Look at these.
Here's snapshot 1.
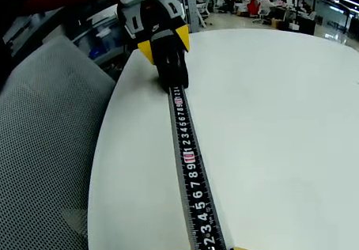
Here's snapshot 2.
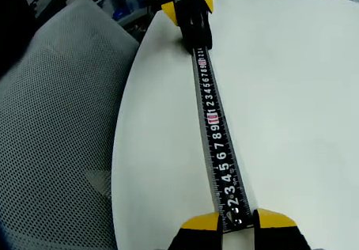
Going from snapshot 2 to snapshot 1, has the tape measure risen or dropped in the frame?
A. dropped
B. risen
A
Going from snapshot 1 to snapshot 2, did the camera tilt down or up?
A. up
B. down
B
